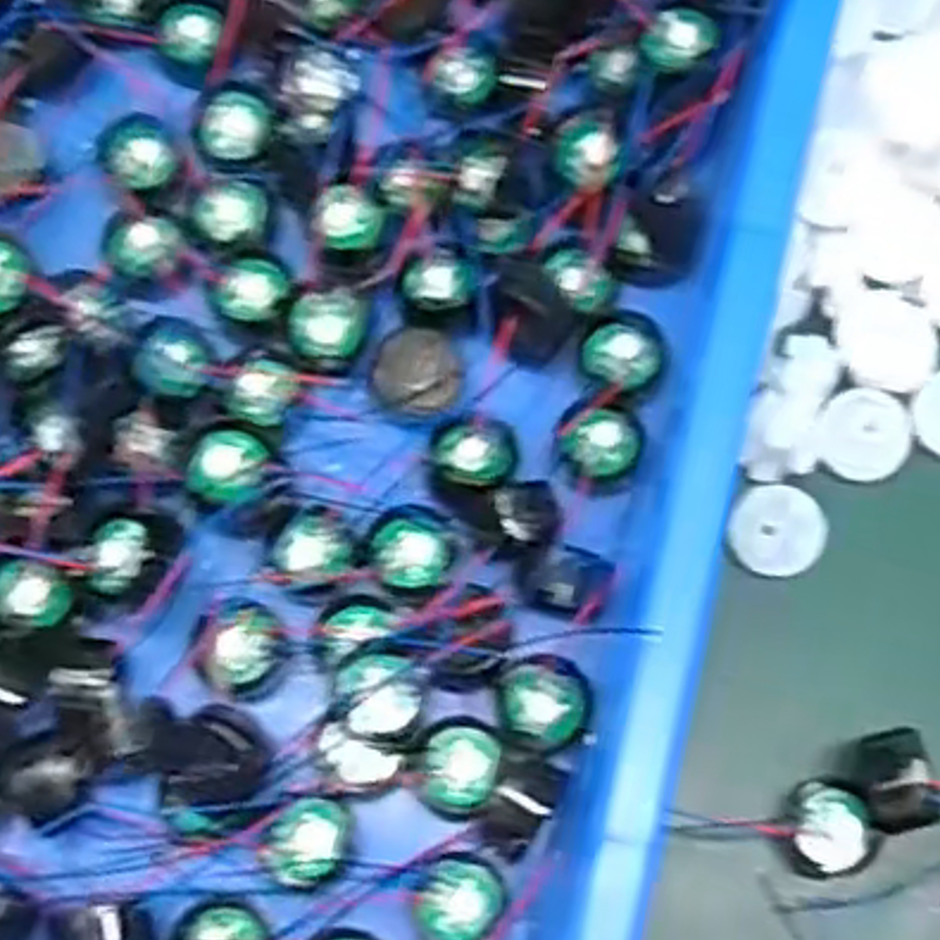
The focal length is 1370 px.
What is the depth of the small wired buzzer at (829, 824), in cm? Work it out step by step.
Opposite edges: (773, 835), (884, 835)
Physical size ≈ 2.4 cm
Size in the image = 884 − 773 = 111 px
Depth = focal length × physical size ÷ size in the image = 1370 × 2.4 ÷ 111 = 29.6 cm
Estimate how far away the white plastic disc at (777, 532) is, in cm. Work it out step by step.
Opposite edges: (727, 532), (828, 532)
Physical size ≈ 2.3 cm
Size in the image = 828 − 727 = 101 px
Depth = focal length × physical size ÷ size in the image = 1370 × 2.3 ÷ 101 = 31.2 cm
